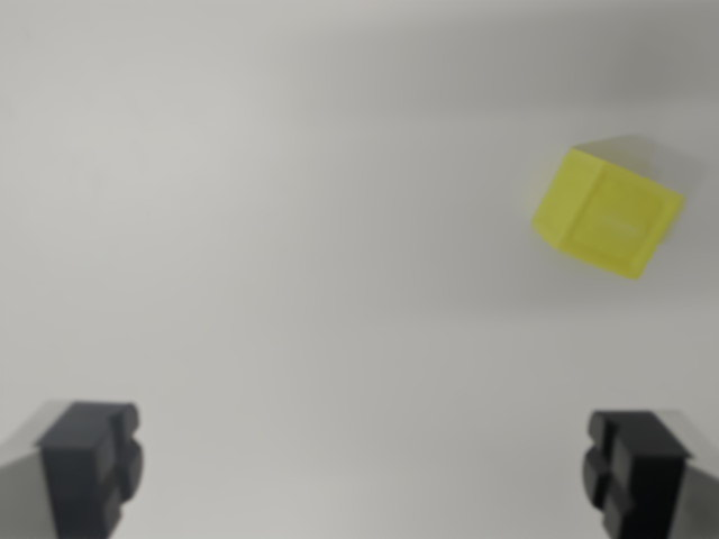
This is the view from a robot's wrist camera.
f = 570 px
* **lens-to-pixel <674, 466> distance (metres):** 0.094
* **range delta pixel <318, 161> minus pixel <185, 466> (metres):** -0.072
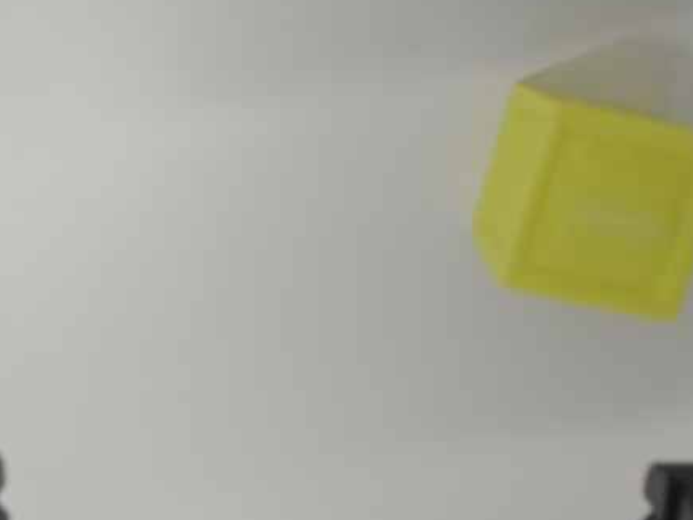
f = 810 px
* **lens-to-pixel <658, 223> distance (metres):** 0.230
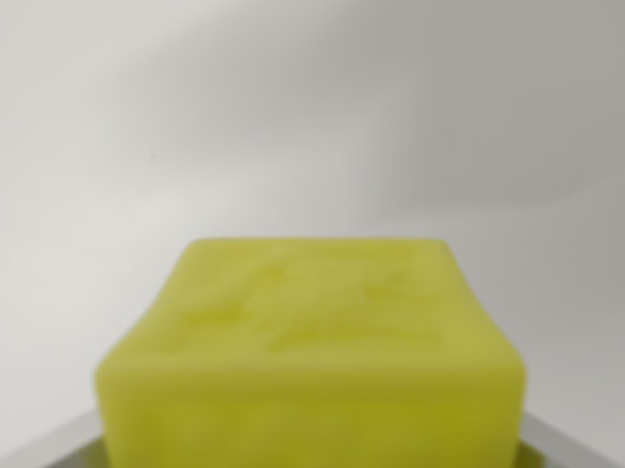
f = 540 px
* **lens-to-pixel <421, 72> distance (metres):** 0.183
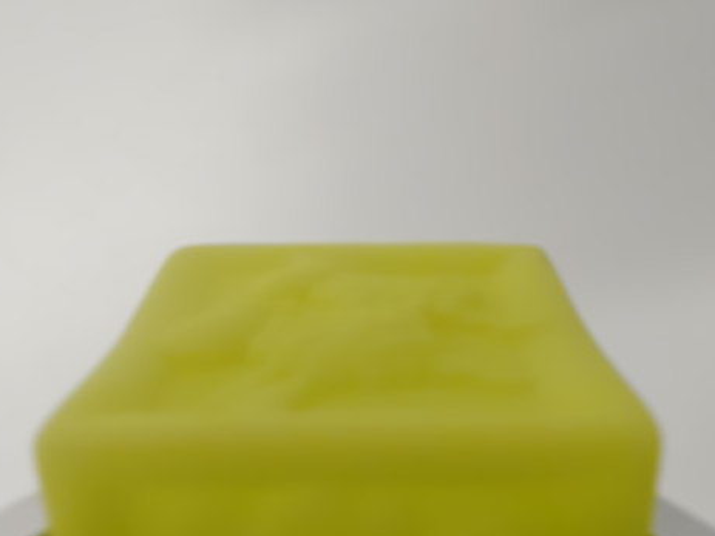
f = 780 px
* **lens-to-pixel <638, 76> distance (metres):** 0.319
